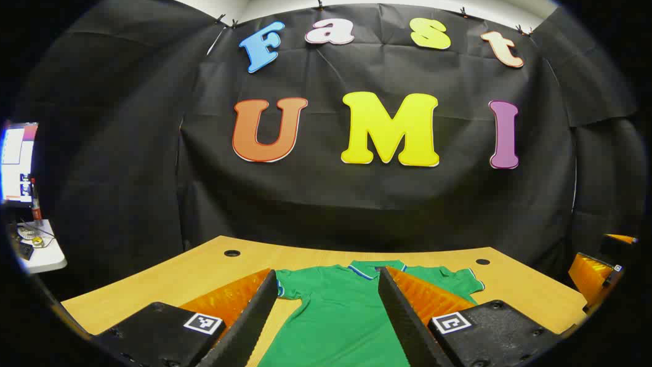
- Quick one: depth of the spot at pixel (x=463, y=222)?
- 60.2 centimeters
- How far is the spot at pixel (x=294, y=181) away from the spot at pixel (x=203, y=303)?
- 64.1 centimeters
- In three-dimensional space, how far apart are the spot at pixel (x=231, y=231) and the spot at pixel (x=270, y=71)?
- 80.1 centimeters
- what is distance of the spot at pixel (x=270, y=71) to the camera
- 71.9 centimeters
